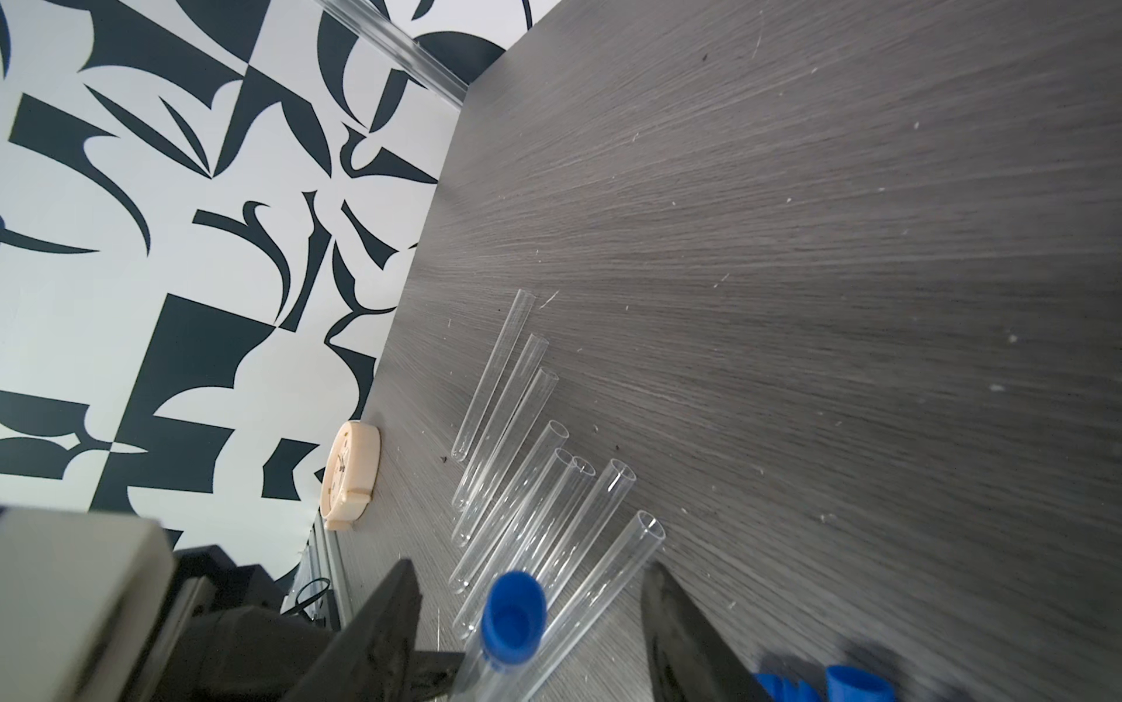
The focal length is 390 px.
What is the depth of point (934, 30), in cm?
15.3
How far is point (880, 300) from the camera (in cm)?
14.4
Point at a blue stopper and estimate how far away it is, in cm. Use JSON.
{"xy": [862, 681], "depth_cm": 11.7}
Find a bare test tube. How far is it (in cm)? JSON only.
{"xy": [523, 300], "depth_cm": 34.7}
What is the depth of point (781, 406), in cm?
16.1
